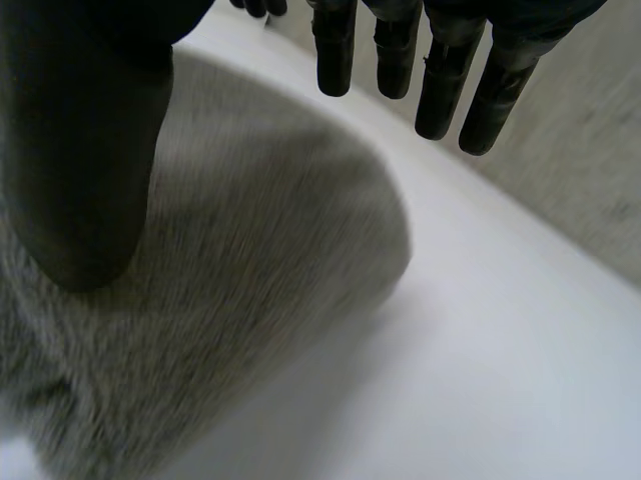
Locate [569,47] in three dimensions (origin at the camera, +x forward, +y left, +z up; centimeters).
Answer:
(54.2, -35.1, 26.3)

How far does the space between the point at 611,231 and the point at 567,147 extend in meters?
0.132

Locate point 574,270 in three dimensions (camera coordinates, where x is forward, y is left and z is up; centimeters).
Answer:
(48.9, -32.2, -4.2)

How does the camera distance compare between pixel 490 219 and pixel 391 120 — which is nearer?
pixel 490 219

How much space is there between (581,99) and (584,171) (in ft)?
0.327

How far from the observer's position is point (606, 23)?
513 mm

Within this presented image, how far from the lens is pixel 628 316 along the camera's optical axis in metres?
0.449

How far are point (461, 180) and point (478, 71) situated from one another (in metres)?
0.193

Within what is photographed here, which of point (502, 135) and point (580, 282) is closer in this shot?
point (580, 282)

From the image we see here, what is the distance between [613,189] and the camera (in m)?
0.535

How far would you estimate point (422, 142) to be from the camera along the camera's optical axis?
25.65 inches

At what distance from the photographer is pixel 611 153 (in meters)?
0.531

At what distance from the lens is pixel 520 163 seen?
1.987ft

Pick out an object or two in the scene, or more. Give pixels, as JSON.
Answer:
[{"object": "towel", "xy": [270, 241]}]

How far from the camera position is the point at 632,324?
437 mm

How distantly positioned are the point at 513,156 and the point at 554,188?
0.252ft

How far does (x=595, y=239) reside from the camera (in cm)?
55.7
